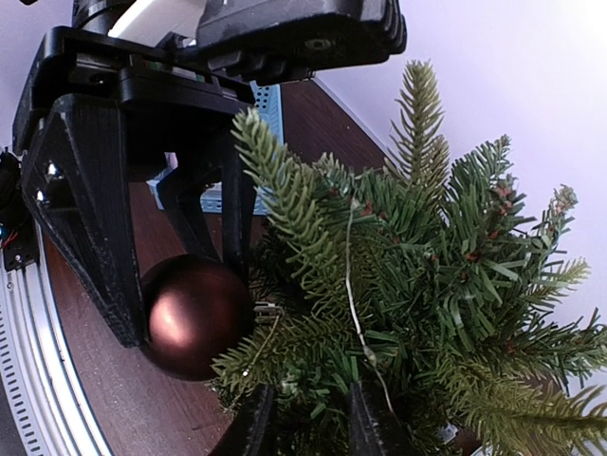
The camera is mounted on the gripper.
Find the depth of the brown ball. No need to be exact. The camera is 10cm from the brown ball.
